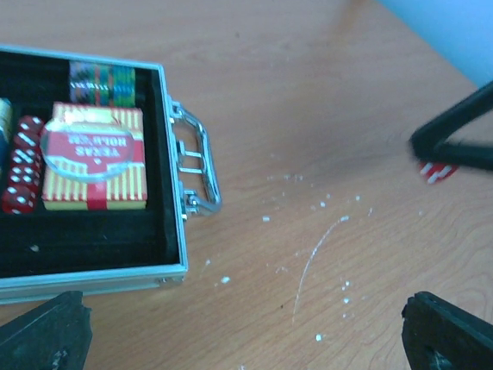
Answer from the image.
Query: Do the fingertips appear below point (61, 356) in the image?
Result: no
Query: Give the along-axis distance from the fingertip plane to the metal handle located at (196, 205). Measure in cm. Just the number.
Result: 15.0
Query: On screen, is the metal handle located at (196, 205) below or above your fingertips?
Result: above
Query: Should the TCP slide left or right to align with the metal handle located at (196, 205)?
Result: left
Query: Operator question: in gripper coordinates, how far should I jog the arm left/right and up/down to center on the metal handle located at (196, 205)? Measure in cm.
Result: left: 3.7, down: 4.2
